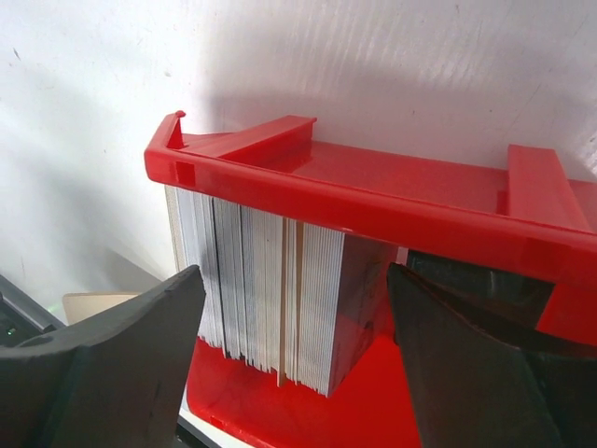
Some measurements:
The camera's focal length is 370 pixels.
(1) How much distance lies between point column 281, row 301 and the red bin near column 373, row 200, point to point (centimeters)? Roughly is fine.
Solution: About 7 cm.
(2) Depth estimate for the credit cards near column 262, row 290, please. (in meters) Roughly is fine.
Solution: About 0.13 m.
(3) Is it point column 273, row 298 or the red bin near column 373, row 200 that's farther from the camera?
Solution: Point column 273, row 298.
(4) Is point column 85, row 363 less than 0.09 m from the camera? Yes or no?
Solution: Yes.
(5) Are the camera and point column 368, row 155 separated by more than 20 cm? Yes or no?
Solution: No.
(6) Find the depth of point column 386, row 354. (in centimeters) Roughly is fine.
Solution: About 17 cm.
